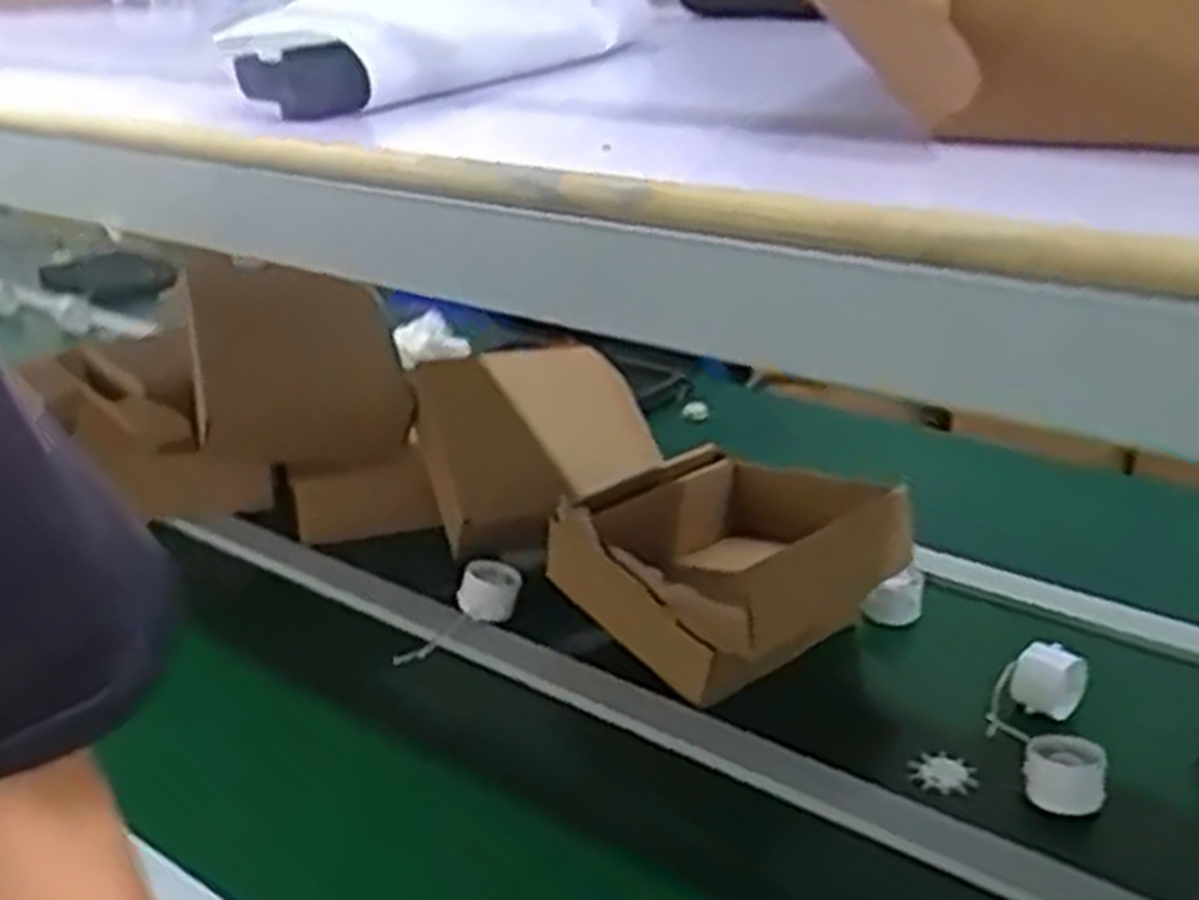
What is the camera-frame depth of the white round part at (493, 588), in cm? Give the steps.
Edge pixels: (456, 591), (519, 591)
True size across the line of sight: about 5.7 cm
Size in pixels = 519 - 456 = 63 px
Focal length: about 1230 px
Depth = focal length * true size / size in pixels = 1230 * 5.7 / 63 = 111.3 cm
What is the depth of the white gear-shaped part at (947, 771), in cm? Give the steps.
Edge pixels: (908, 775), (976, 772)
True size across the line of sight: about 4.9 cm
Size in pixels = sqrt((976 - 908)^2 + (775 - 772)^2) = 68 px
Depth = focal length * true size / size in pixels = 1230 * 4.9 / 68 = 88.6 cm
